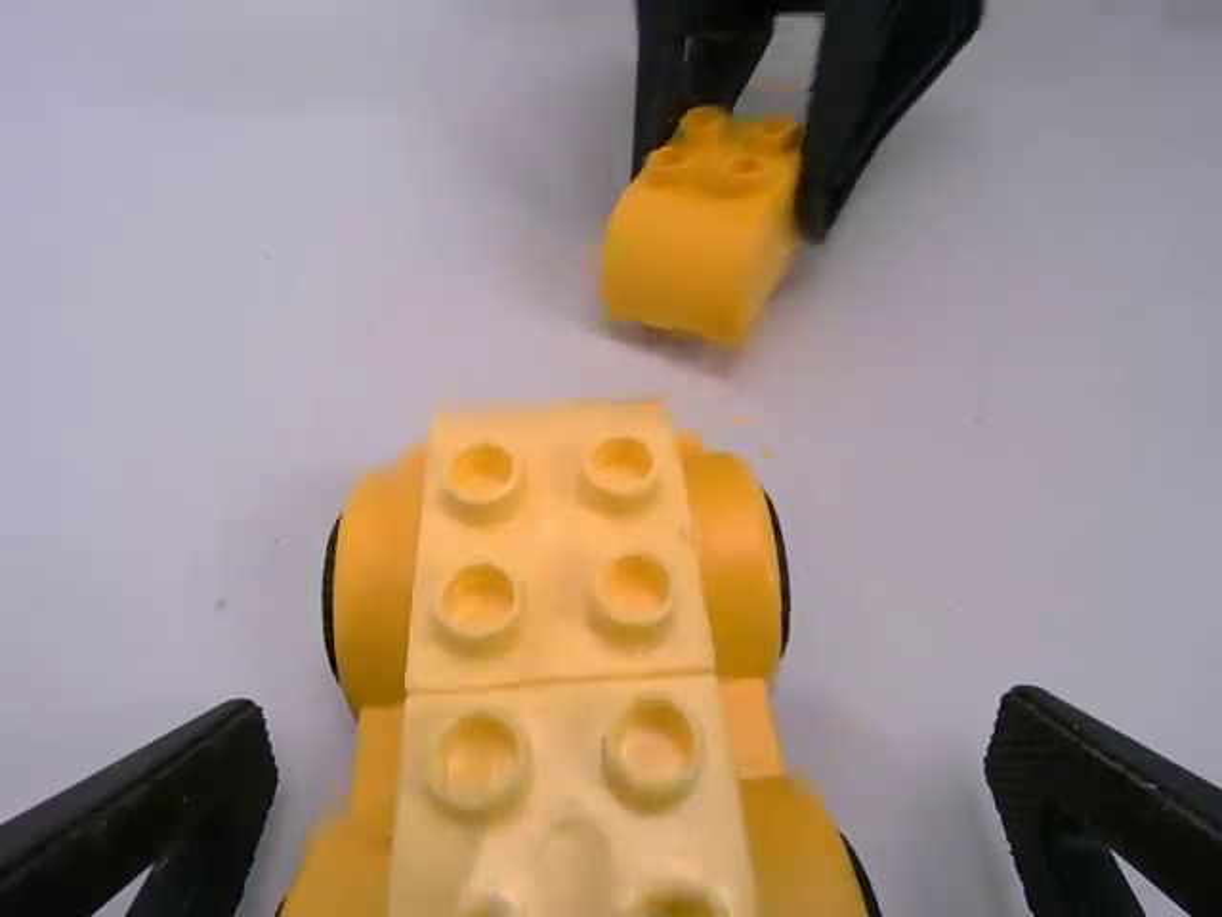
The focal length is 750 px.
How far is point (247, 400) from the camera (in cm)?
14.9
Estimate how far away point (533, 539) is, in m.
0.086
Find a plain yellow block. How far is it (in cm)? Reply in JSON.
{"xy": [558, 801], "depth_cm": 6.8}
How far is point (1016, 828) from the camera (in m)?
0.089
